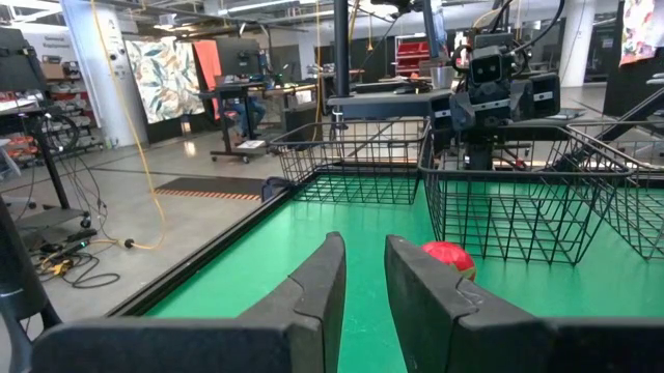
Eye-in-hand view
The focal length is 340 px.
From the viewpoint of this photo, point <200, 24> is 18.7 feet away.
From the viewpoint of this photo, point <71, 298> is 6.4 feet away.
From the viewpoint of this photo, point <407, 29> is 13.7 feet away.
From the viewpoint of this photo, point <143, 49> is 17.4 feet away.
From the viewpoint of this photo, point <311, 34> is 17.7 feet away.
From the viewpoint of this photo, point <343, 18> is 3.5 feet away.
